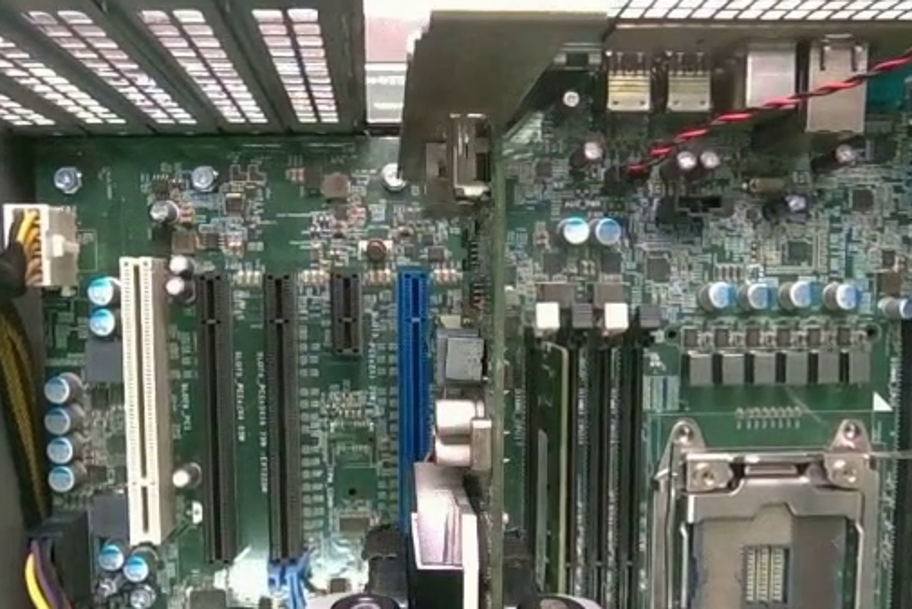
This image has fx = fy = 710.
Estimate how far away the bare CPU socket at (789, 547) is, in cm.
24.1
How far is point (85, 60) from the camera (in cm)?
15.0
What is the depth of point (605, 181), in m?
0.221
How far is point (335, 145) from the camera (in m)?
0.219
